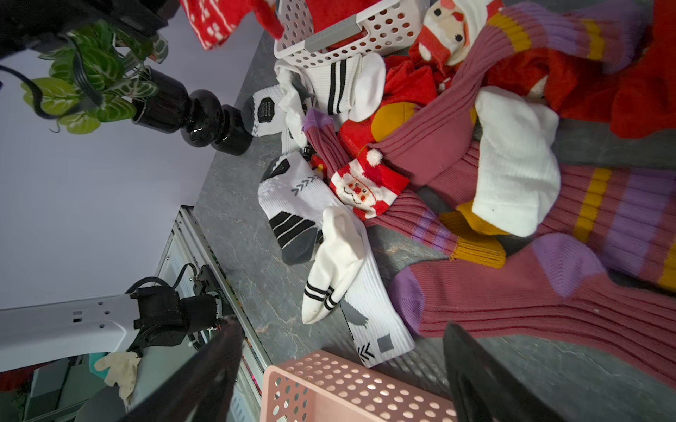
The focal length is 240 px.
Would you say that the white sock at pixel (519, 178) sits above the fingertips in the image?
Yes.
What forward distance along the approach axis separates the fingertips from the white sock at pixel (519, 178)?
Estimated 0.129 m.
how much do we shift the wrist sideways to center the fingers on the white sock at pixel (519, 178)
0.152 m right or so.
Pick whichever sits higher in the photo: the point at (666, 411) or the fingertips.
In the photo, the fingertips appear higher than the point at (666, 411).
